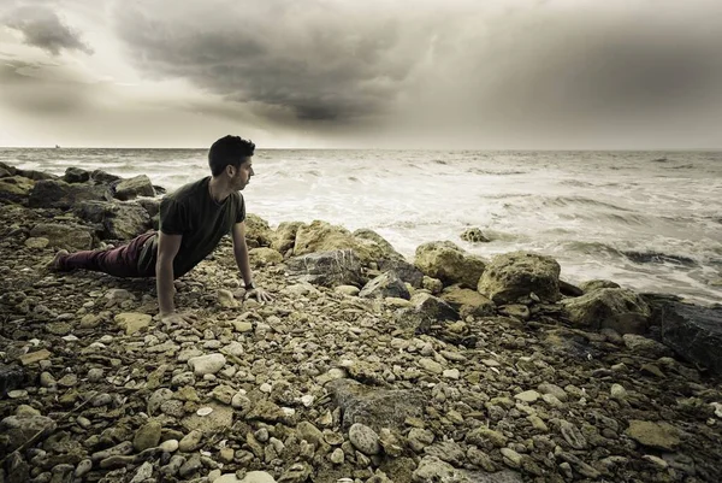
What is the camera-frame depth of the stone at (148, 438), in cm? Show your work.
Edge pixels: (147, 422), (147, 449)
True size across the view ≈ 14.2 cm
Size in pixels = 449 − 422 = 27 px
Focal length ≈ 330 px
Distance from the camera = focal length × true size ÷ size in pixels = 330 × 14.2 ÷ 27 = 173.6 cm
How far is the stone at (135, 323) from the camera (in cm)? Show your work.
Edge pixels: (114, 319), (152, 318)
True size across the view ≈ 32.7 cm
Size in pixels = √((152 − 114)² + (319 − 318)²) = 38 px
Distance from the camera = focal length × true size ÷ size in pixels = 330 × 32.7 ÷ 38 = 284.0 cm
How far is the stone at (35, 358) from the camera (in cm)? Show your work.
Edge pixels: (20, 361), (51, 353)
True size across the view ≈ 21.6 cm
Size in pixels = √((51 − 20)² + (361 − 353)²) = 32 px
Distance from the camera = focal length × true size ÷ size in pixels = 330 × 21.6 ÷ 32 = 222.8 cm
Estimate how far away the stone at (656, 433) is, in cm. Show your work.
Edge pixels: (626, 429), (680, 440)
True size across the view ≈ 36.5 cm
Size in pixels = √((680 − 626)² + (440 − 429)²) = 55 px
Distance from the camera = focal length × true size ÷ size in pixels = 330 × 36.5 ÷ 55 = 219.0 cm
